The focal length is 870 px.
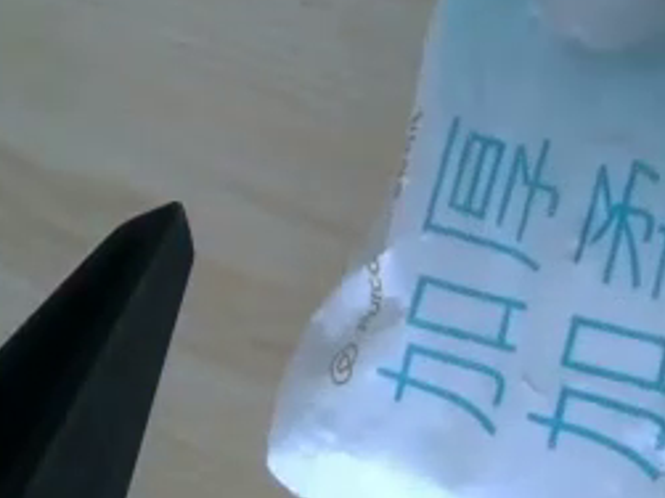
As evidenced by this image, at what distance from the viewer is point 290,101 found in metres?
0.252

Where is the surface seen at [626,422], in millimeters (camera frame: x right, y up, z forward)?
(53, -31, 148)

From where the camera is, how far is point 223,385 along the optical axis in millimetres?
242

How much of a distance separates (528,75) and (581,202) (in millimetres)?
27

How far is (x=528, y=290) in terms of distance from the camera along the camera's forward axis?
15.7 centimetres

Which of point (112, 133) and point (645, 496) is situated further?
point (112, 133)

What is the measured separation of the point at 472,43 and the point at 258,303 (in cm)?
10.4

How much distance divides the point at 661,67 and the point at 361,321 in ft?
0.247

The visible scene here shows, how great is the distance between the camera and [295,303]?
23.9cm

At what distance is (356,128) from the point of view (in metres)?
0.243

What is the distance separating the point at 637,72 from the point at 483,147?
3.2 cm

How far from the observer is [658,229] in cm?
15.0

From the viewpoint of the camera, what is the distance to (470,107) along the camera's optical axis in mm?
167

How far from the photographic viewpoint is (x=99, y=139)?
0.892ft

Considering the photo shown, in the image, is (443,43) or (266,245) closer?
(443,43)

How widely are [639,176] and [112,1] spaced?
18.8 cm

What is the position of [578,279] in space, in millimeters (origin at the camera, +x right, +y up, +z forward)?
(46, -6, 154)

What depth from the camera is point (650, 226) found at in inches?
5.94

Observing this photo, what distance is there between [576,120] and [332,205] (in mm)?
95

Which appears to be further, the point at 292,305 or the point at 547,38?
the point at 292,305

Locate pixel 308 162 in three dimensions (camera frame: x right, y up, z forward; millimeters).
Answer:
(-6, 24, 246)
